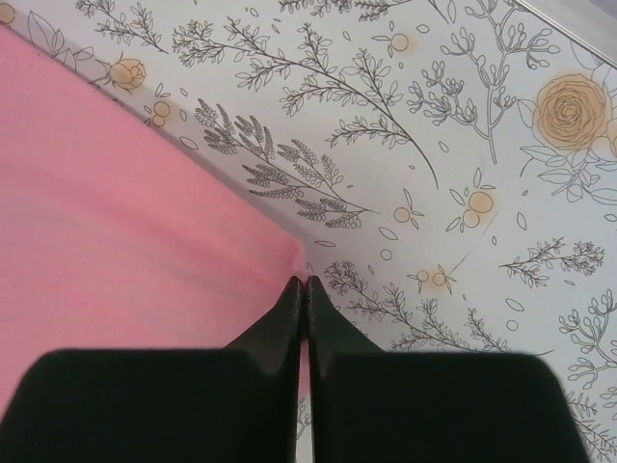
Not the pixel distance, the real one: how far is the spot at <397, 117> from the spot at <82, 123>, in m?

Approx. 0.167 m.

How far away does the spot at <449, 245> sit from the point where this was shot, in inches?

Approx. 8.0 in.

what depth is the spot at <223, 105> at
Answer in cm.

Approx. 20.1 cm.

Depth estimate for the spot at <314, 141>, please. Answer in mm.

Approx. 201 mm.

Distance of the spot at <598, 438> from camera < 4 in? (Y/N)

N.

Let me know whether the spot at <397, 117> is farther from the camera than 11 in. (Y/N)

N.

